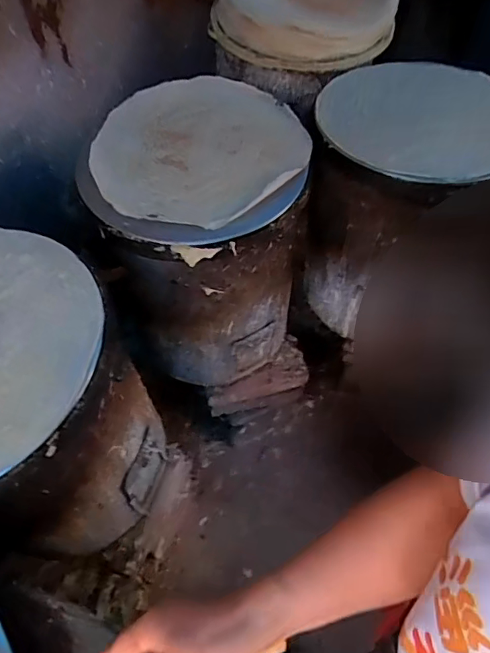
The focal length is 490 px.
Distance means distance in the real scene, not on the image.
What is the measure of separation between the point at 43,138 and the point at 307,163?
26.43 inches

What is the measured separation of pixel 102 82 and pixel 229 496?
1.138m

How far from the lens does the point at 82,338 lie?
0.592 metres

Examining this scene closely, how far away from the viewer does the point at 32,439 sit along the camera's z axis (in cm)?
54.0

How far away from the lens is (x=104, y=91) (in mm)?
1247

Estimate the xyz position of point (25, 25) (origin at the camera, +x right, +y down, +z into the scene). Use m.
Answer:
(-0.469, -0.642, 0.995)

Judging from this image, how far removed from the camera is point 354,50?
1.016 m

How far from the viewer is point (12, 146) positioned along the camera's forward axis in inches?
40.95

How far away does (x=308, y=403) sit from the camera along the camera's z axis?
150.4cm

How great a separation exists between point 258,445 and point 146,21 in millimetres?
1206

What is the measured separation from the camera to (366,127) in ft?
2.806

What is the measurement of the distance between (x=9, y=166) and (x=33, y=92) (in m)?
0.176

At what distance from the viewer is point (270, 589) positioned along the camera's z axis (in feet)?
1.292

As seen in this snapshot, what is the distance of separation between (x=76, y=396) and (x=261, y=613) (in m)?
0.305

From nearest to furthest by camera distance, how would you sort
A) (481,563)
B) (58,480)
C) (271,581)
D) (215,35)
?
1. (481,563)
2. (271,581)
3. (58,480)
4. (215,35)

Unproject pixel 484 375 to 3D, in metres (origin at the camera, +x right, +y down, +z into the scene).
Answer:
(0.523, 0.105, 1.105)

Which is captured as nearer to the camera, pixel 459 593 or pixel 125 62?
pixel 459 593

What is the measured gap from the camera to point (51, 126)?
1120mm

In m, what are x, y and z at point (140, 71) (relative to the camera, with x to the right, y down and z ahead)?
(-0.288, -0.702, 1.301)

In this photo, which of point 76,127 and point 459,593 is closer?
point 459,593

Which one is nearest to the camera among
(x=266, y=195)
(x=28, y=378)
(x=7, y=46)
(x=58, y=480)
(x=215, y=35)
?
(x=28, y=378)

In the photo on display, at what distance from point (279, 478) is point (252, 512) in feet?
0.387

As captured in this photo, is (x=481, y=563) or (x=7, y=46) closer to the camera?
(x=481, y=563)
